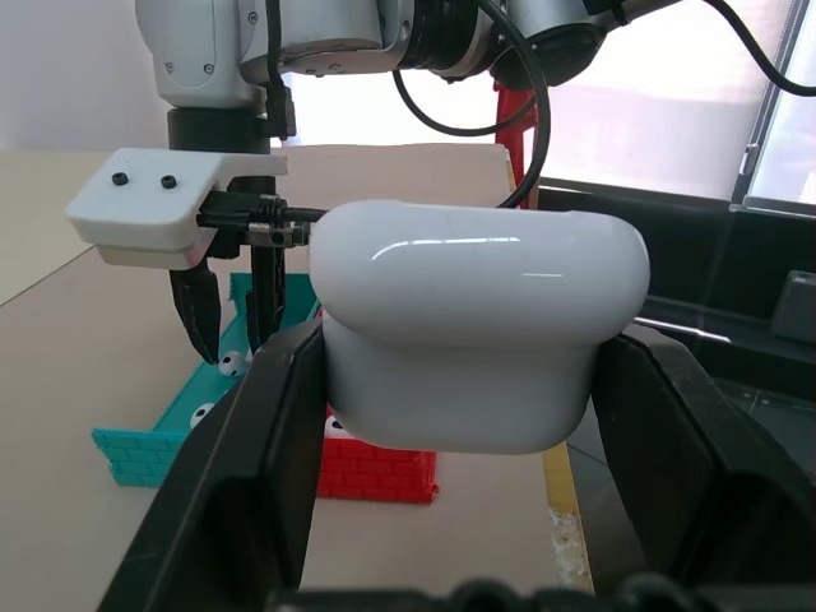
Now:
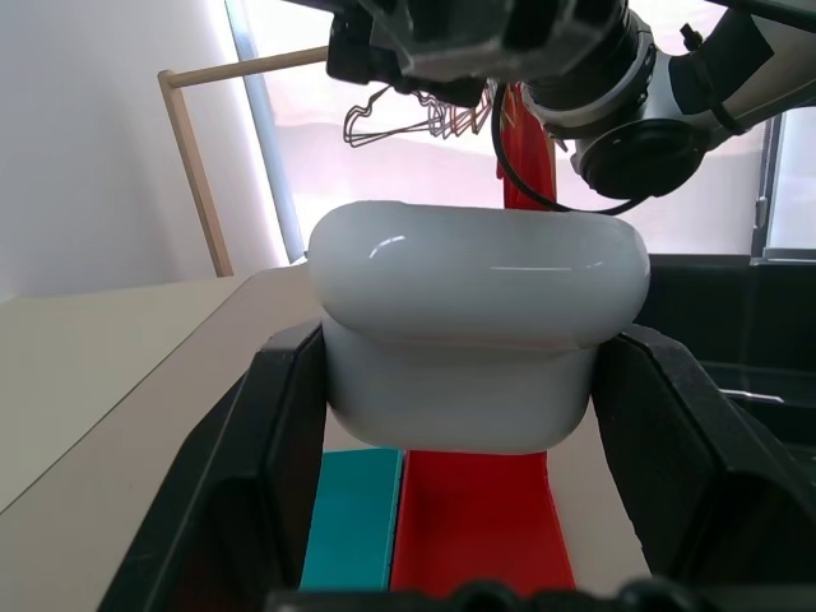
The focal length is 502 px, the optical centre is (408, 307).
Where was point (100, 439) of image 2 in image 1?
[86, 267]
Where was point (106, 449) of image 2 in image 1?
[92, 274]
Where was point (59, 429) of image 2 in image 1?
[49, 257]
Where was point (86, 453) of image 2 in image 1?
[73, 276]
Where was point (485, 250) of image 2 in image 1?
moved
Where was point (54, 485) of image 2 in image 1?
[45, 295]
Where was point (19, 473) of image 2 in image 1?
[14, 285]
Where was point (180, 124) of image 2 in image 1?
out of view
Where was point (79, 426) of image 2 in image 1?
[68, 256]
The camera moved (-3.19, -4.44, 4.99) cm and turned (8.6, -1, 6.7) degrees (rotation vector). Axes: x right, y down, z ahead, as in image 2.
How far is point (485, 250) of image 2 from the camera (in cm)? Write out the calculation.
Same point in image 1: it moved, so can't triangulate
Depth ≈ 7.5 cm
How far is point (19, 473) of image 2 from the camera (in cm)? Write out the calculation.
Same point in image 1: (14, 285)
Lens distortion: too large to triangulate
Depth ≈ 38.2 cm
